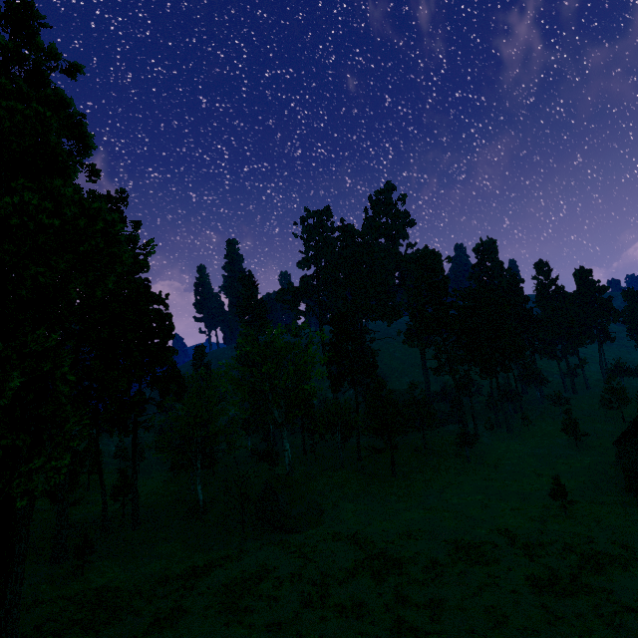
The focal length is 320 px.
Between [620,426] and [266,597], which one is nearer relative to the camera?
[266,597]

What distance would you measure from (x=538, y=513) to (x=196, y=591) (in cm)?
3281

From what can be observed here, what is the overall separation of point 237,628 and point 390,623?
32.3 ft

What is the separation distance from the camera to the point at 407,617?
66.7 ft

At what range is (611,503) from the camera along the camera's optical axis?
32.4 metres

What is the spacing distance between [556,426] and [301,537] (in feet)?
184

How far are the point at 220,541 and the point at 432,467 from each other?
30693 mm

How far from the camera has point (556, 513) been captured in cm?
3184

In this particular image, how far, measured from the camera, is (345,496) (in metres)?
41.5

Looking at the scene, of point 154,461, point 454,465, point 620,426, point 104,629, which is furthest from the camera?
point 154,461

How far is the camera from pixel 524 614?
19688mm

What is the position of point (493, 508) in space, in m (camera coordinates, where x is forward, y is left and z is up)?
(34.59, -18.97, -20.59)

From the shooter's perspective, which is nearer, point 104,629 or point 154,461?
point 104,629

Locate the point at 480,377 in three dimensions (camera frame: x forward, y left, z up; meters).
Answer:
(58.31, -29.61, -10.66)

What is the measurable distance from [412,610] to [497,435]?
163 feet

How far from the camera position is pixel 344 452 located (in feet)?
188

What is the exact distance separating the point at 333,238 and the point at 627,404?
68029mm

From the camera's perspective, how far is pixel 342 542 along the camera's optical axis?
1211 inches

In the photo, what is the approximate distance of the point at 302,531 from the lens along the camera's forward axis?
34594 millimetres

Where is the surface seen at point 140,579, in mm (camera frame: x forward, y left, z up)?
(28859, 16188, -23584)

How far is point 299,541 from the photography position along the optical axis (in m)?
31.9

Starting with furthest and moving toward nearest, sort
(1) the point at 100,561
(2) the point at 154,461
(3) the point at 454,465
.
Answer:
(2) the point at 154,461 > (3) the point at 454,465 > (1) the point at 100,561

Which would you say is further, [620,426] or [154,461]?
[154,461]
